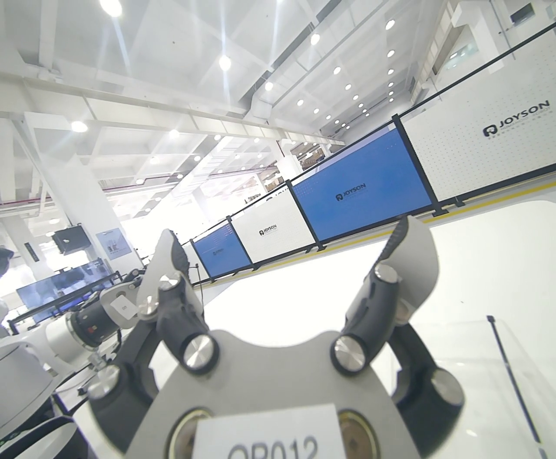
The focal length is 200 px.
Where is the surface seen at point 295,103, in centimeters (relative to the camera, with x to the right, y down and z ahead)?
(11.5, -283.1, 487.3)

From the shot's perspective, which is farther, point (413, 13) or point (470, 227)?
point (413, 13)

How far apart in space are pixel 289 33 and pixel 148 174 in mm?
4312

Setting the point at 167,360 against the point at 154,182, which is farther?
the point at 154,182

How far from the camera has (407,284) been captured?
7.7 cm

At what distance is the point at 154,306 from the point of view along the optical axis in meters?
0.077

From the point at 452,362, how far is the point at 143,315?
0.925 feet

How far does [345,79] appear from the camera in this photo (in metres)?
4.723

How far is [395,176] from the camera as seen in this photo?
1.568 m

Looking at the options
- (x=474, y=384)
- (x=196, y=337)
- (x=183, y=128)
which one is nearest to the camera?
(x=196, y=337)

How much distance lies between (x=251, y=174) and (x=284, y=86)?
2421 mm

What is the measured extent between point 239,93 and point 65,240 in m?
3.823

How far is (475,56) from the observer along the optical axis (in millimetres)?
4300

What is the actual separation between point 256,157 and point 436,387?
231.21 inches

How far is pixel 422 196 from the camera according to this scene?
1562 millimetres

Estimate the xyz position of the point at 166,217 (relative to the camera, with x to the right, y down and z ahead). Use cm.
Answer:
(-336.2, 6.9, 520.2)

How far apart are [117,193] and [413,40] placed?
25.113 ft

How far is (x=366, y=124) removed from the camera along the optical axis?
597.1 centimetres

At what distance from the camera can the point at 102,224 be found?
306.7cm

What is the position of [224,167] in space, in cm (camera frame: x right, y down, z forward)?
(-189.8, -136.0, 550.6)

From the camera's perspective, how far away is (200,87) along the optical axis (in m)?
3.548

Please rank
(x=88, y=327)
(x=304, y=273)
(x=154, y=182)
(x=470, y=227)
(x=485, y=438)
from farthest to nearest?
(x=154, y=182) > (x=304, y=273) > (x=470, y=227) > (x=88, y=327) > (x=485, y=438)

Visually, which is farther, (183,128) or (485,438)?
(183,128)
